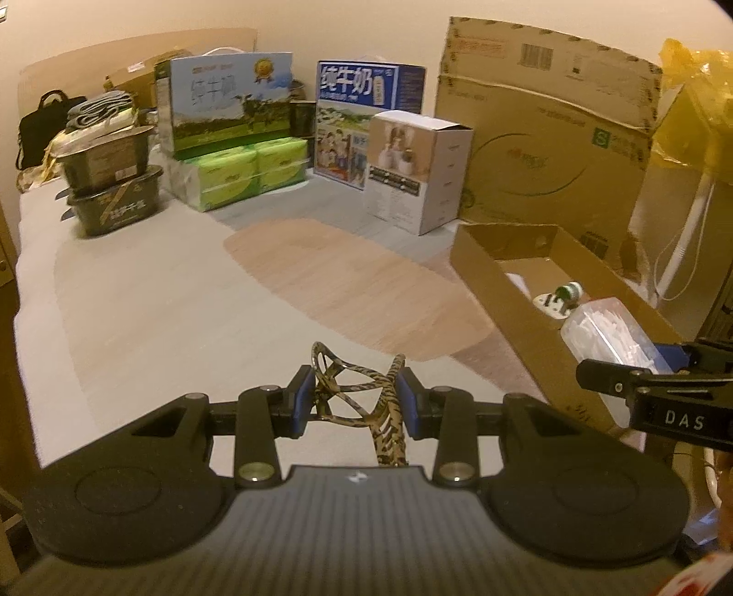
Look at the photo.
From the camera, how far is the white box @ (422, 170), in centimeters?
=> ~50.1 centimeters
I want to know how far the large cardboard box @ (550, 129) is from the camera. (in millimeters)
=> ~443 millimeters
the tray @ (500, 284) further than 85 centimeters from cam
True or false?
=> false
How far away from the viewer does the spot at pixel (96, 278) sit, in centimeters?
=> ~40.0 centimeters
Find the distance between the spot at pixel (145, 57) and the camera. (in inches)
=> ~42.7 inches
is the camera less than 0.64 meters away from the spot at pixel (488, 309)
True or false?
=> true
